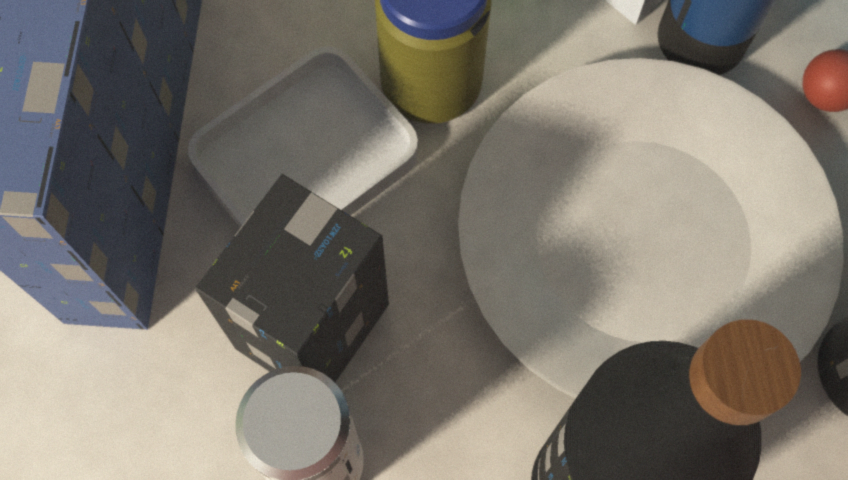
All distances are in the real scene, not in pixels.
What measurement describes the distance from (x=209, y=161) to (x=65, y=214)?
19.2cm

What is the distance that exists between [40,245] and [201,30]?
0.842 ft

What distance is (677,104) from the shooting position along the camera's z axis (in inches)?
26.57

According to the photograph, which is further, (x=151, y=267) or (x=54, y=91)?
(x=151, y=267)

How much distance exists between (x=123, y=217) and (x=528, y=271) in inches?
9.42

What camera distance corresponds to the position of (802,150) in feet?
2.15

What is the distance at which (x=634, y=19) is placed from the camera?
706mm

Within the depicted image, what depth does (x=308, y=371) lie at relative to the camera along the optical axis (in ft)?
1.62

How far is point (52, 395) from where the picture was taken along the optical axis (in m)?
0.62

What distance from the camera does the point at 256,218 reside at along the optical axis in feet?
1.74

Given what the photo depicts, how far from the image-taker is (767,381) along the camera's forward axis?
1.056 feet

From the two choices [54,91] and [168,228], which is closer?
[54,91]

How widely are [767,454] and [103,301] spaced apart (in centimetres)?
38.8

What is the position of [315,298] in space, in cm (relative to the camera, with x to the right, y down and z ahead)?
(-5.3, 2.9, 51.5)

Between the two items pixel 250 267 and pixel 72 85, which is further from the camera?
pixel 250 267

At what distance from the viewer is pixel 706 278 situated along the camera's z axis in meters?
0.65

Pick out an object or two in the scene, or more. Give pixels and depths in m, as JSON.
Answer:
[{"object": "box", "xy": [298, 283], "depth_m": 0.518}, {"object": "bottle", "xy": [676, 409], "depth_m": 0.360}]

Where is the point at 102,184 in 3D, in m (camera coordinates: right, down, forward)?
(-0.163, -0.028, 0.535)
